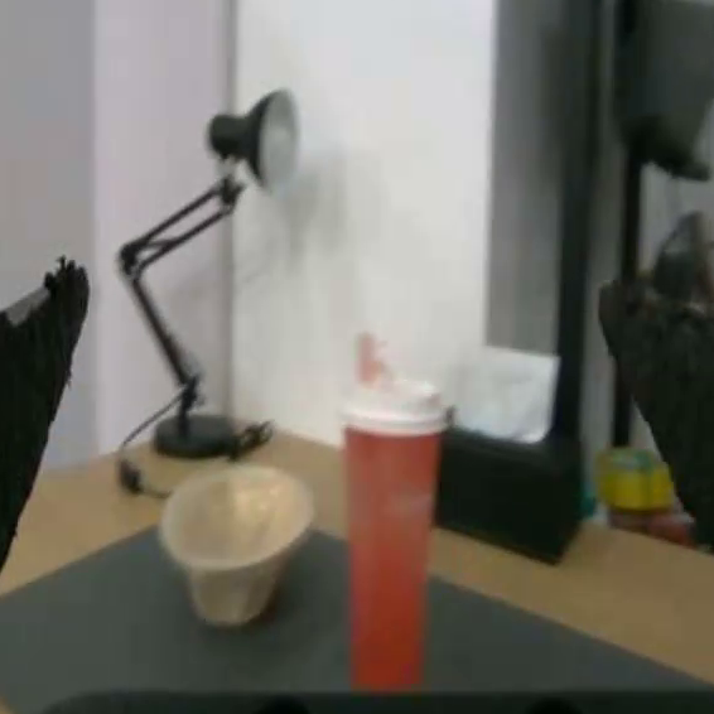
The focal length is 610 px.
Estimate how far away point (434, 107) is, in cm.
96.5
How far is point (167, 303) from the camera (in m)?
1.292
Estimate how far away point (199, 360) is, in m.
1.244
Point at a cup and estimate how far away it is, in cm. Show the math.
Position in the image: (390, 535)
Edges: (347, 511), (433, 519)
Apparent size = √((433 - 347)² + (519 - 511)²) = 86 px
Real size ≈ 6.8 cm
Distance from the camera = focal length · real size / apparent size = 610 · 6.8 / 86 = 48.2 cm
